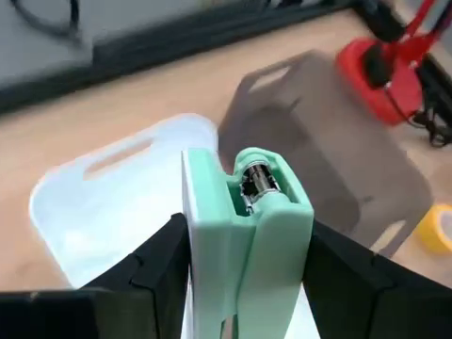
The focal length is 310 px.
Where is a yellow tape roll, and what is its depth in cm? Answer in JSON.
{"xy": [442, 231], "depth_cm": 36.8}
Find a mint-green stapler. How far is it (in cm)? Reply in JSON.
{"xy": [247, 207], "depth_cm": 9.1}
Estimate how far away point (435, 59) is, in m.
0.542
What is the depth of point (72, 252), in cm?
23.9
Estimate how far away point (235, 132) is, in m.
0.340
